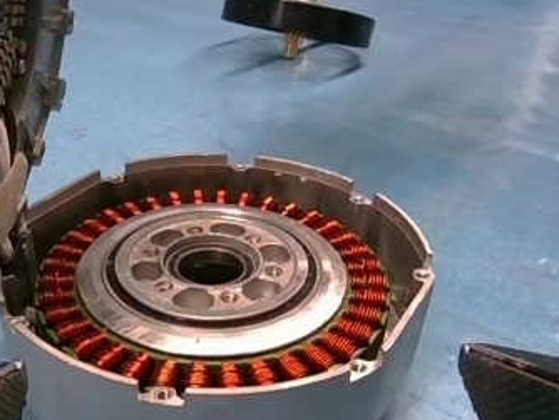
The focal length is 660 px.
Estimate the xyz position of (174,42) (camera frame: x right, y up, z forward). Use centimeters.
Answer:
(-5.9, 9.3, 37.5)

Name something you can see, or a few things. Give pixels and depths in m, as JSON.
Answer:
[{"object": "spoked rotor", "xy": [300, 19], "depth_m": 0.339}, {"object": "motor housing", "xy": [215, 325], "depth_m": 0.126}]

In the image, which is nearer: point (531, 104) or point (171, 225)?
point (171, 225)

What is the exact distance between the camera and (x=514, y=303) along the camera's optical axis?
0.189m

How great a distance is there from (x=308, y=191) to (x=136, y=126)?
0.399 feet

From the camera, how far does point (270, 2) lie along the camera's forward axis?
1.106 feet

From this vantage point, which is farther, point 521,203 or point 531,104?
point 531,104

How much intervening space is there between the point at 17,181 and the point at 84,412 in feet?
0.172

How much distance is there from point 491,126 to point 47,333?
230 millimetres

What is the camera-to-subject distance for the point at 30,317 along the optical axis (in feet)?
0.424

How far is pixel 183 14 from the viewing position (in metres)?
0.426

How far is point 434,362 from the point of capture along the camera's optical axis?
164mm

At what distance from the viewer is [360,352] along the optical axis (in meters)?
0.125

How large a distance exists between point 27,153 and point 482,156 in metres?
0.187

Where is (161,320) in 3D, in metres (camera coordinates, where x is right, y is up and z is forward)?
(-0.023, -0.021, 0.125)

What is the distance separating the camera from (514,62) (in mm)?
381

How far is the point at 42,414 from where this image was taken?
11.7 centimetres
